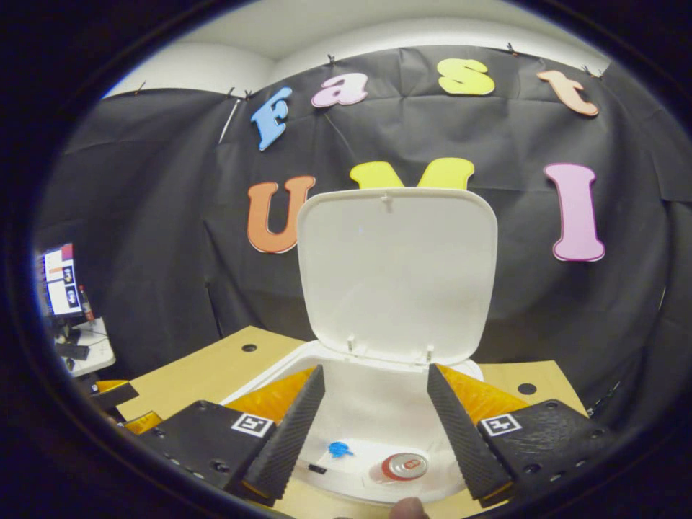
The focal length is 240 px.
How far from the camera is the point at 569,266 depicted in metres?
0.364

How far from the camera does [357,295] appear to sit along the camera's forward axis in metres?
0.232

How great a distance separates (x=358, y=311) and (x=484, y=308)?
0.420 feet

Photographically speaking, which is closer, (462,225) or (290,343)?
(462,225)

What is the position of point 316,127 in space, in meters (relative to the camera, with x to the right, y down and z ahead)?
(-0.126, -0.533, 0.692)

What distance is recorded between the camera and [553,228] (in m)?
0.382

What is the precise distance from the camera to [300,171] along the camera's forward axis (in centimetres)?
72.7

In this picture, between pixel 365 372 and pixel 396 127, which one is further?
pixel 396 127

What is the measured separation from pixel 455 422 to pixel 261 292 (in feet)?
2.833

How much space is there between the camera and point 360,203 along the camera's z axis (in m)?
0.205

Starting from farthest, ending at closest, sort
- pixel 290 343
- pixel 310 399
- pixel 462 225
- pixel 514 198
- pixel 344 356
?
pixel 290 343 → pixel 514 198 → pixel 344 356 → pixel 462 225 → pixel 310 399

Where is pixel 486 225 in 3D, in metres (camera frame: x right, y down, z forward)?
(0.117, -0.034, 0.164)

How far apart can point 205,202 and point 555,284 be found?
52.55 inches

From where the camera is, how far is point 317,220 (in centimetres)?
22.8

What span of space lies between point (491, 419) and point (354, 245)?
0.193 m

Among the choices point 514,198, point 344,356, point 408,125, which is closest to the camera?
point 344,356

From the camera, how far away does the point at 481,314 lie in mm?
183

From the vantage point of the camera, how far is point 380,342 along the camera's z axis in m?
0.234

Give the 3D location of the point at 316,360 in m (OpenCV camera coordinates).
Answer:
(-0.038, 0.132, 0.241)

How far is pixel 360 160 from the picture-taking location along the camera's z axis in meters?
0.625

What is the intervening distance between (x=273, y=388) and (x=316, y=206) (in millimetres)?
184

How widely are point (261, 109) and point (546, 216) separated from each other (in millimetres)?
1199

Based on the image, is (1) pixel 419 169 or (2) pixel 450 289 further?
(1) pixel 419 169
